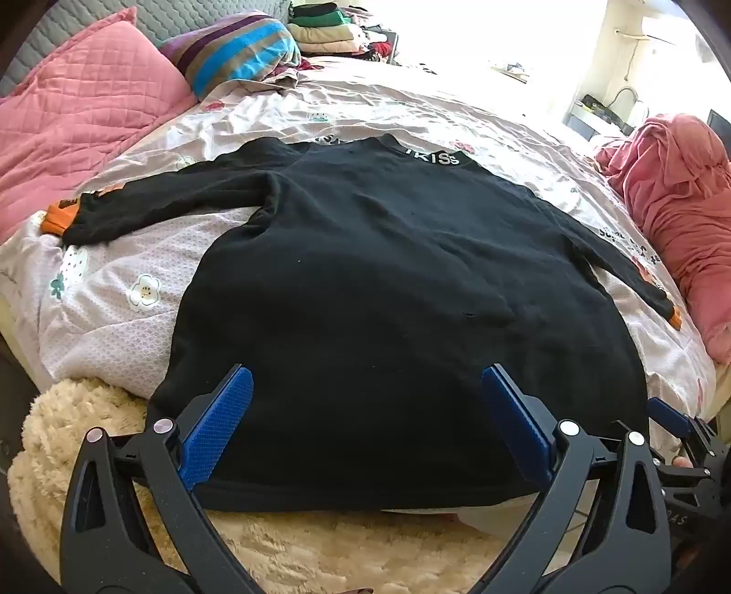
Query: Distance of the spot at [452, 206] relative to the spot at [530, 215]? Answer in cm. Round it.
Result: 13 centimeters
Query: The spot at [554, 374] — depth? Answer in cm. Round it.
Result: 18 centimeters
Query: In three-dimensional space, how far apart are the spot at [180, 98] and the spot at [463, 132]? Answer in cm. Round it.
Result: 72 centimeters
Query: Quick one: depth of the spot at [235, 229]? Answer in cm. Round it.
Result: 20 centimeters
Query: Note to self: check how much farther the spot at [463, 132] is from the camera than the spot at [452, 206]. Answer in cm. Round it.
Result: 24 centimeters
Query: how much further back is the spot at [180, 98] compared to the spot at [530, 215]
Answer in cm. Round it.
Result: 13 centimeters
Query: What's the length of the vector from the spot at [554, 374] to the spot at [475, 213]? Answer in cm. Round it.
Result: 21 centimeters
Query: distance camera the spot at [475, 213]
Answer in cm. Round it.
Result: 32 centimeters
